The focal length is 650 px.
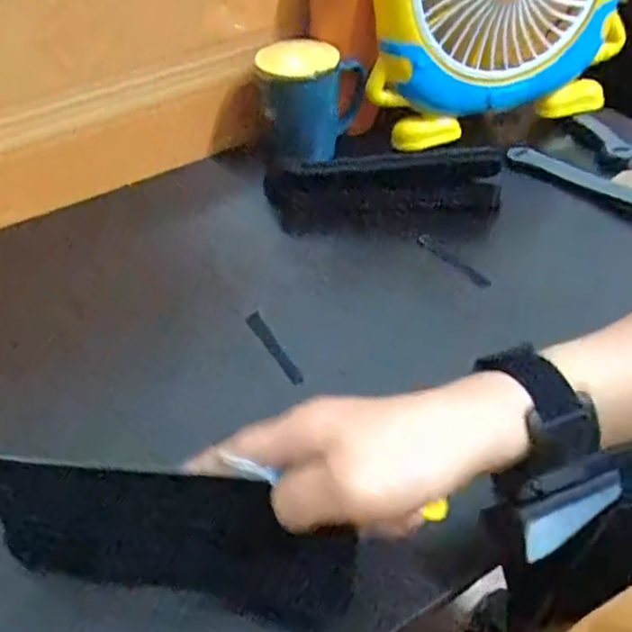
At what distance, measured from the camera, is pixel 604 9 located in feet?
2.116

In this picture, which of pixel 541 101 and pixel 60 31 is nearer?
pixel 60 31

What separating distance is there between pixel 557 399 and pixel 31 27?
0.521m

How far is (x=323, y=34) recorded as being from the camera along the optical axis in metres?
0.620

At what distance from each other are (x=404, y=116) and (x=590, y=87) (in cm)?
19.7

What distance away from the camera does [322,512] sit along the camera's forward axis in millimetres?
283

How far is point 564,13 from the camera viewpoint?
624 millimetres

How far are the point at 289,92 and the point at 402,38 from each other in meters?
0.128

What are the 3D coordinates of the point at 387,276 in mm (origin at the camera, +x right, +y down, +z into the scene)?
(77, -42, 699)

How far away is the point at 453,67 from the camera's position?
61.6 centimetres

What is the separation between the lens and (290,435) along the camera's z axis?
307mm

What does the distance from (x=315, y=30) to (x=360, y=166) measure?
0.143 meters

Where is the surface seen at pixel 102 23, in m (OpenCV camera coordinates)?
(-0.180, -0.246, 0.550)

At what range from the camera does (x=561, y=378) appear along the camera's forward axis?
30.9 centimetres

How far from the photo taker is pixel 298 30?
620 millimetres

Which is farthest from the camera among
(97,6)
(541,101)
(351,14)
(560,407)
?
(541,101)

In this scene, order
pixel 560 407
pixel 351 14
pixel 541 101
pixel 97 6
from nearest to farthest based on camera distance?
pixel 560 407
pixel 97 6
pixel 351 14
pixel 541 101

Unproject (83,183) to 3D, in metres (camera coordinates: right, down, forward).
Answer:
(-0.233, -0.133, 0.656)

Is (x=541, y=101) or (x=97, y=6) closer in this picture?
(x=97, y=6)

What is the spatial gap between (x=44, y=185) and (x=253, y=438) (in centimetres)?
43.8

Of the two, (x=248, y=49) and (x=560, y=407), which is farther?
(x=248, y=49)

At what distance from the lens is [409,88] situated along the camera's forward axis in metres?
0.628
